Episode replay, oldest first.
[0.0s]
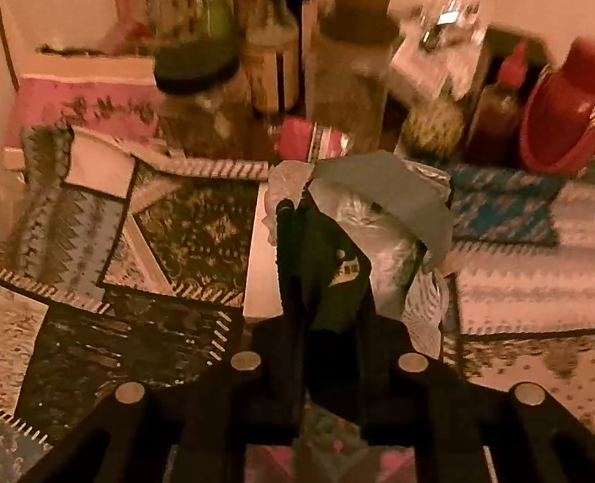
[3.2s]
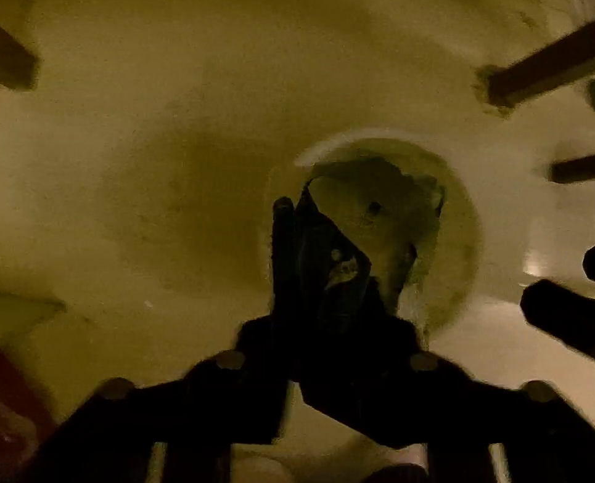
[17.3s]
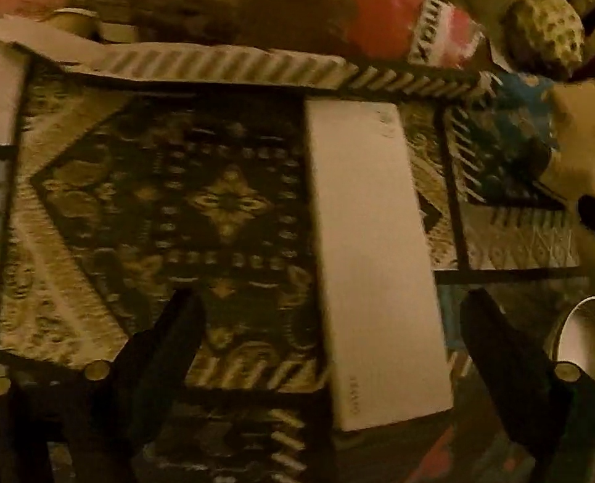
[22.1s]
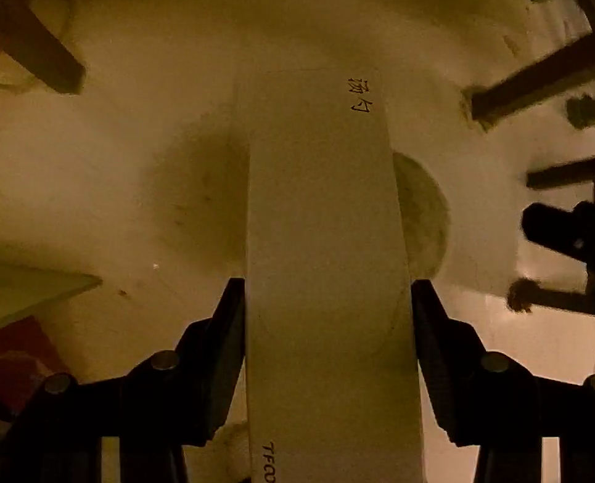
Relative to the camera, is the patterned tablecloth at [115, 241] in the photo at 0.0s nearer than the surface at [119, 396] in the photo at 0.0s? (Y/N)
N
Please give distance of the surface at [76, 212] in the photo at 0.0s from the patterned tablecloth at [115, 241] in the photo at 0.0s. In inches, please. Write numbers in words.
two inches
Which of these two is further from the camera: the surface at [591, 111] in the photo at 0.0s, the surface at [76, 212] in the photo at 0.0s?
the surface at [76, 212] in the photo at 0.0s
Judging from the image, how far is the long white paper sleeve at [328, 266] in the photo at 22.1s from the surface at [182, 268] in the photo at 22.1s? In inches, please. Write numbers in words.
eighteen inches
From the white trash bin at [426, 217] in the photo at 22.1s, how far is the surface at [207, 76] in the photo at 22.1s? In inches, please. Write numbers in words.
fifteen inches
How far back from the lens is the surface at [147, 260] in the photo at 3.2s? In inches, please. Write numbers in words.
seventeen inches
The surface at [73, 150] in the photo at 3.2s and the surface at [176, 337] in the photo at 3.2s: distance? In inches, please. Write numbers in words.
ten inches
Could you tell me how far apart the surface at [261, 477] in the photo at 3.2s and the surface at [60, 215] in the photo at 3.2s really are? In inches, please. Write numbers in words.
sixteen inches
